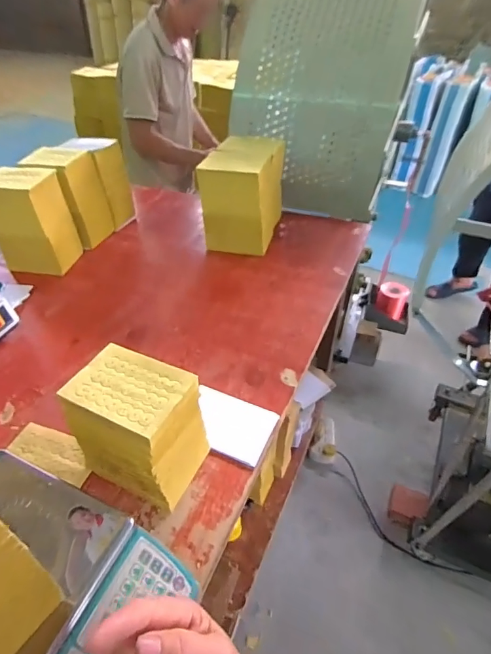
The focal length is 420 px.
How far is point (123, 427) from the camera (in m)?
0.569
